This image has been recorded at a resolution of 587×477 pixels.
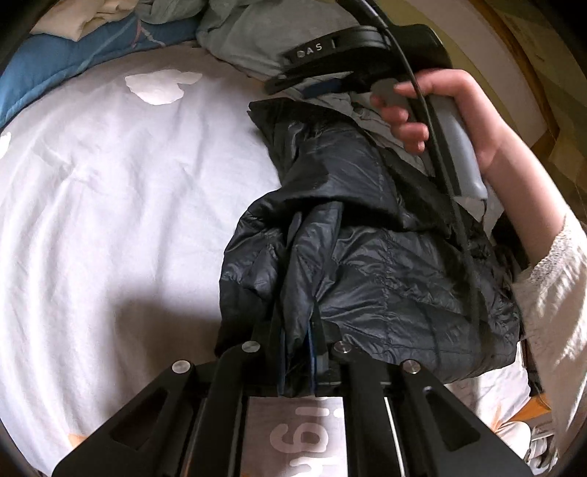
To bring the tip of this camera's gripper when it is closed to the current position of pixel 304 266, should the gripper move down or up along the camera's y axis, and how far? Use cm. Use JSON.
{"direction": "up", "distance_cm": 2.3}

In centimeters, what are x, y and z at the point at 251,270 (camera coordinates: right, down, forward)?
(-2.3, 1.5, 12.5)

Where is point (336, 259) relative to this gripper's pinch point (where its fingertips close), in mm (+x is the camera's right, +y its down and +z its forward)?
(31, -24, 25)

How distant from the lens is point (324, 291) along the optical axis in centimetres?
13.7

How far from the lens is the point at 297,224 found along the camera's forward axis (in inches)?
5.09

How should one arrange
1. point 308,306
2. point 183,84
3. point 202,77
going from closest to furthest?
point 308,306
point 183,84
point 202,77

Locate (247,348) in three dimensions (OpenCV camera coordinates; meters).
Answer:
(-0.016, 0.038, 0.075)

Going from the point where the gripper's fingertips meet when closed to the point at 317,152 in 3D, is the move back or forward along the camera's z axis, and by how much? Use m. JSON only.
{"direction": "forward", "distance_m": 0.023}

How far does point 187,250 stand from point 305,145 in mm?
120

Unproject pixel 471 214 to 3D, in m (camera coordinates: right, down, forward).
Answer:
(0.583, -0.098, 0.556)

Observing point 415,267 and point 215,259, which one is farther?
point 415,267

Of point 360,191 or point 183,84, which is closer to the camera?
point 360,191

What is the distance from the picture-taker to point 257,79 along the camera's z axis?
335 mm

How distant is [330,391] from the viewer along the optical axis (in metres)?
0.065

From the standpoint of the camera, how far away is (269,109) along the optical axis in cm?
20.6

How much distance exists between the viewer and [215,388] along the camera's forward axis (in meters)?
0.054

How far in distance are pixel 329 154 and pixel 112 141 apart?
6.88 inches

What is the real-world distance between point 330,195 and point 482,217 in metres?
0.804

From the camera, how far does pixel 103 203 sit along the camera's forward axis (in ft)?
0.330

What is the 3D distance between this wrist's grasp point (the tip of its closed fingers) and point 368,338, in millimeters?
59

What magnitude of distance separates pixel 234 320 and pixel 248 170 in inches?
4.86

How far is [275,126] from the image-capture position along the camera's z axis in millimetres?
198

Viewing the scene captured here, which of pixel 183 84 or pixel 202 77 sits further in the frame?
pixel 202 77

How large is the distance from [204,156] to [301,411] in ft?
0.634

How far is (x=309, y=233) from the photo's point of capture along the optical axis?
0.117 metres

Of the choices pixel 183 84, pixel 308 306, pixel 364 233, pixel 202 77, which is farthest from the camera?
pixel 202 77

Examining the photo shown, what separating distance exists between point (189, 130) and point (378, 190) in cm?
17.2
